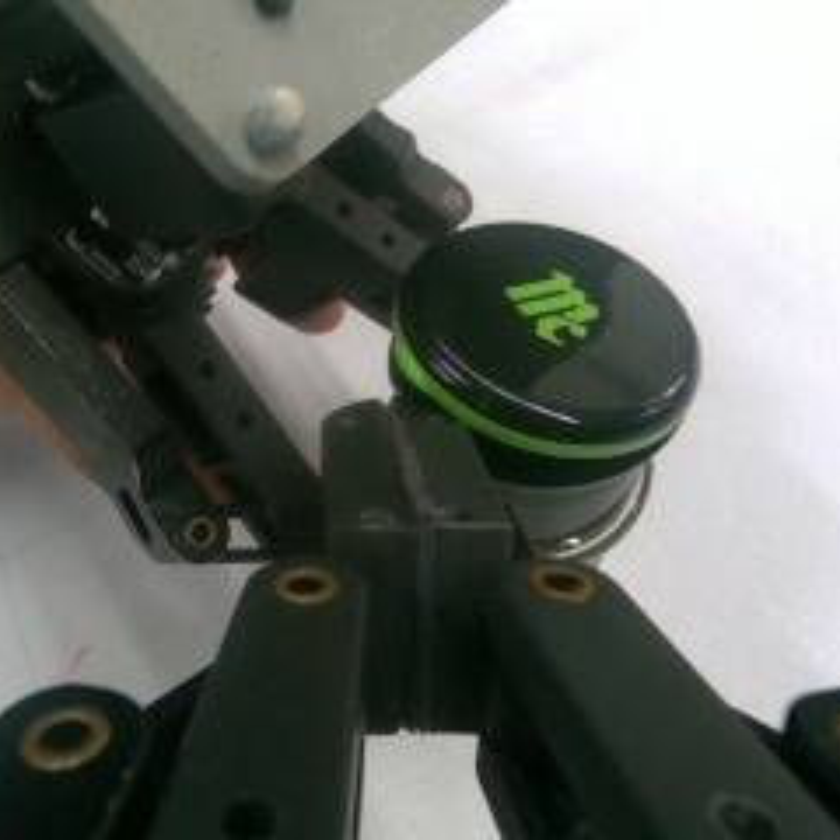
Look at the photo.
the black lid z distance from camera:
0.087 meters
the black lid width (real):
0.034 meters
